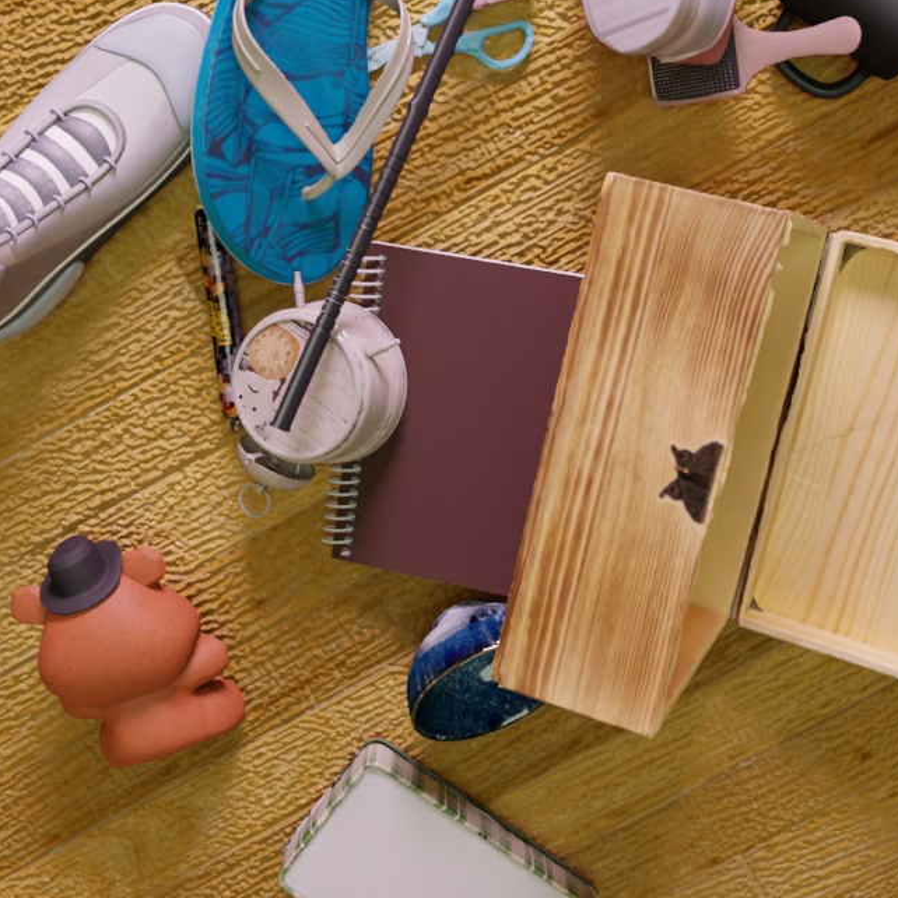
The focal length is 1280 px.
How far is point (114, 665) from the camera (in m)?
0.771
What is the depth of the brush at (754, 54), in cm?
77.8
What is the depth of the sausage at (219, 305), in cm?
81.8
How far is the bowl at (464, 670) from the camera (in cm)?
84.3
